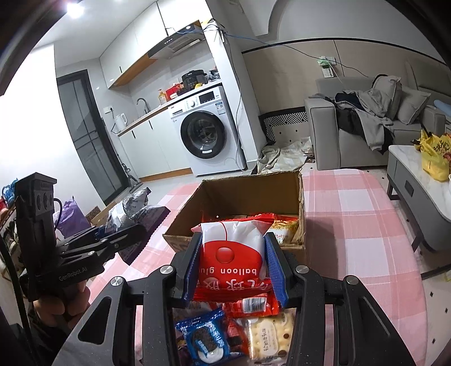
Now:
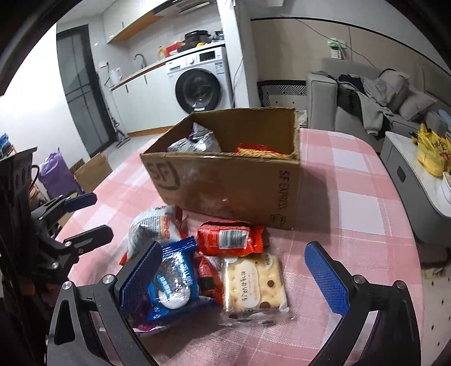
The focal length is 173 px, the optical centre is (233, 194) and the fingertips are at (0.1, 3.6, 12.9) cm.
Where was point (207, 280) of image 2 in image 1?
[235, 339]
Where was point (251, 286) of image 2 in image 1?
[270, 339]
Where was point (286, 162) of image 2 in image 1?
[292, 248]
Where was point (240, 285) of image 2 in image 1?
[261, 339]
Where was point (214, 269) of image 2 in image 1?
[240, 327]
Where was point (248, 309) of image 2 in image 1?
[269, 356]
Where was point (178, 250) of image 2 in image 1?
[209, 320]
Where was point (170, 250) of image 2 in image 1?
[203, 320]
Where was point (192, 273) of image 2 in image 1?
[223, 336]
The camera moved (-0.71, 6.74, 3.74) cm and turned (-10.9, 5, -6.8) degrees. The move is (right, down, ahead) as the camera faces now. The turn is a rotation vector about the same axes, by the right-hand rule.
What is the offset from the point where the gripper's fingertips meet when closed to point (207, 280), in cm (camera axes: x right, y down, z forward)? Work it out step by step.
Same point in image 1: (235, 339)
Lens distortion: too large to triangulate
Estimated depth ≈ 18.1 cm
Right of the camera ≈ -3.0 cm
Down from the camera ≈ 10.1 cm
From the fingertips = (right, down, depth) − fingertips = (-3.0, 10.1, 18.1) − (0.1, 3.6, 12.9) = (-3.1, 6.5, 5.2) cm
Would the fingertips close on that exact spot? no
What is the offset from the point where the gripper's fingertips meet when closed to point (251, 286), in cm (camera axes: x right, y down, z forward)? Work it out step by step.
Same point in image 1: (270, 339)
Lens distortion: too large to triangulate
Estimated depth ≈ 18.1 cm
Right of the camera ≈ 2.0 cm
Down from the camera ≈ 10.8 cm
From the fingertips = (right, down, depth) − fingertips = (2.0, 10.8, 18.1) − (0.1, 3.6, 12.9) = (1.9, 7.2, 5.2) cm
Would the fingertips close on that exact spot? no
